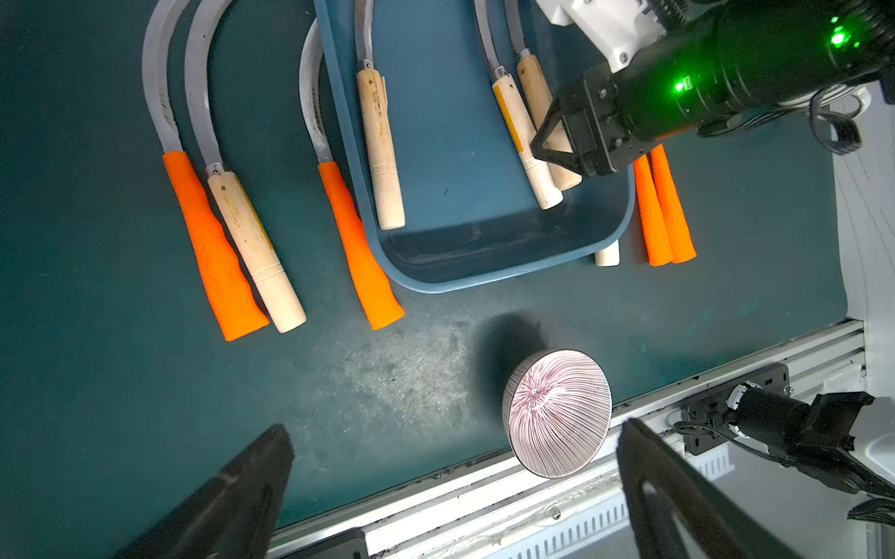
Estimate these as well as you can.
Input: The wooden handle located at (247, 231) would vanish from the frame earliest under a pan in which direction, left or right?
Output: right
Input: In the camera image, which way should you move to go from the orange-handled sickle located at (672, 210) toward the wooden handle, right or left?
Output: left
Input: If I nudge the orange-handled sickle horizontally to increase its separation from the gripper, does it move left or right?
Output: right
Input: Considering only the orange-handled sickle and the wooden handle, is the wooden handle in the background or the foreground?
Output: the foreground
